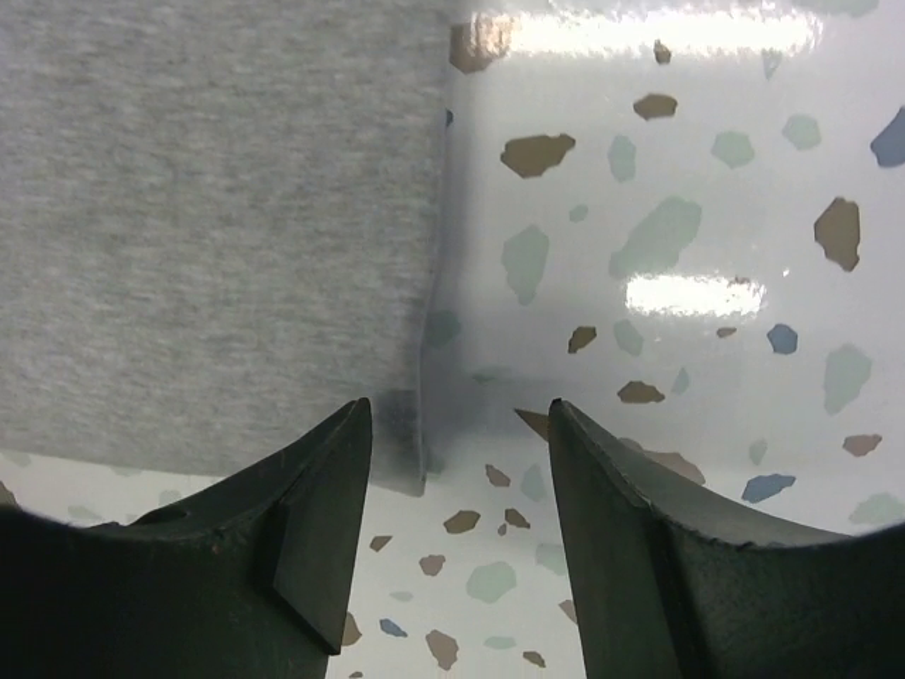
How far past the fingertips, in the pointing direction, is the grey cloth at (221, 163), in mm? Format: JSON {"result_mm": 52}
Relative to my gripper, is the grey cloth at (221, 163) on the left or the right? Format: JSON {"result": "left"}
